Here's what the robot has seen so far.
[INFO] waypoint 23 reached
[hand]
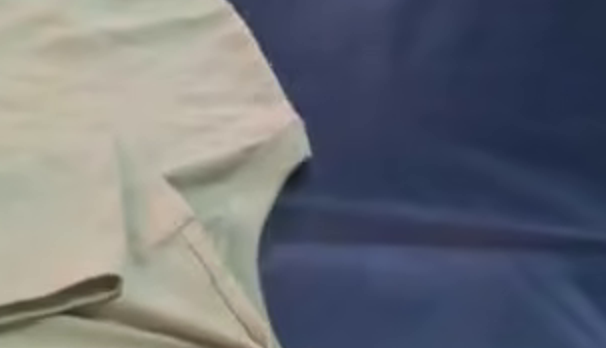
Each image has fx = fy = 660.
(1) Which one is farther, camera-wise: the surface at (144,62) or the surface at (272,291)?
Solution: the surface at (144,62)
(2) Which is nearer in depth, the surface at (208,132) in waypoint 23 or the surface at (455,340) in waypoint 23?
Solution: the surface at (455,340) in waypoint 23
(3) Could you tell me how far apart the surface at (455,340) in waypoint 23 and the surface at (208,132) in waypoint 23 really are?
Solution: 162 millimetres
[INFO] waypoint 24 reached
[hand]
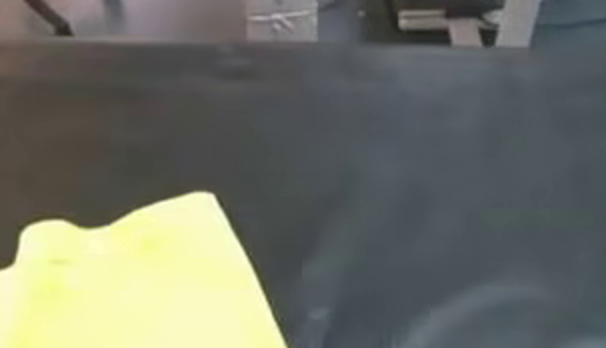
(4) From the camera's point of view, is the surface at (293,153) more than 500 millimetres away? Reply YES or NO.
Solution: NO
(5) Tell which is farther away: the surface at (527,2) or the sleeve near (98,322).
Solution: the surface at (527,2)
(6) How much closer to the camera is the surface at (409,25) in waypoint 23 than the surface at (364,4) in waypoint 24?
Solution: 1553 millimetres
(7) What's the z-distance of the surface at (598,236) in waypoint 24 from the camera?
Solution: 281 millimetres
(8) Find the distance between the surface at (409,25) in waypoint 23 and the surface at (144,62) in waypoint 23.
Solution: 171 millimetres
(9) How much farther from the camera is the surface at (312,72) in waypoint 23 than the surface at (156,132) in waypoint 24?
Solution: 65 millimetres
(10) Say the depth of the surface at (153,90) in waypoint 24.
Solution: 357 millimetres
